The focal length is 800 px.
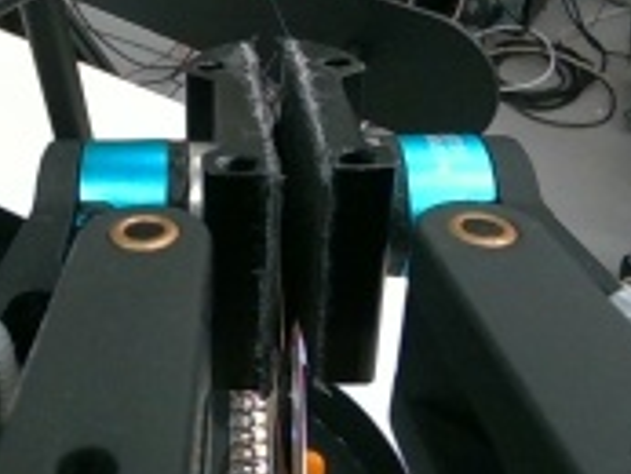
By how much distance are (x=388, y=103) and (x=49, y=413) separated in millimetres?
101

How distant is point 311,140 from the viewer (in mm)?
94

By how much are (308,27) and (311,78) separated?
0.043m

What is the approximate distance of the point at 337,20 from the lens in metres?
0.140

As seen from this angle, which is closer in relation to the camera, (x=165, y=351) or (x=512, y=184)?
(x=165, y=351)

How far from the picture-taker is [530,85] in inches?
59.72

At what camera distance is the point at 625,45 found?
1650 millimetres

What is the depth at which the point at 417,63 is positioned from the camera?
0.446ft

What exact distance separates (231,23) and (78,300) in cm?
10.1

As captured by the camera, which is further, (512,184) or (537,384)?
(512,184)

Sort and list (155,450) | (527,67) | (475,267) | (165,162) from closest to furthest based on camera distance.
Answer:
(155,450), (475,267), (165,162), (527,67)

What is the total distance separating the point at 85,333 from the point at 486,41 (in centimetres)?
166.8

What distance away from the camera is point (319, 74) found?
0.350 ft

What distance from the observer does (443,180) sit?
9.5cm

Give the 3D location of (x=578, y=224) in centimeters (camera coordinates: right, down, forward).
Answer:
(40.2, -2.4, 130.4)

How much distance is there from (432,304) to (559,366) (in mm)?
15

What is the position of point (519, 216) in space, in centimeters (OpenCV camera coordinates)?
(1.9, -0.2, 7.9)

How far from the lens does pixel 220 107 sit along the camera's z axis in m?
0.101

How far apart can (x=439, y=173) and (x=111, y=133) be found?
34.9 centimetres

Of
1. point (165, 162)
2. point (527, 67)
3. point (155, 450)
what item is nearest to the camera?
point (155, 450)

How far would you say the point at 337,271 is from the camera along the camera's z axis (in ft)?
0.301

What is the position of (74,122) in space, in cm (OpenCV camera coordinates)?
(-7.0, -3.3, 22.2)
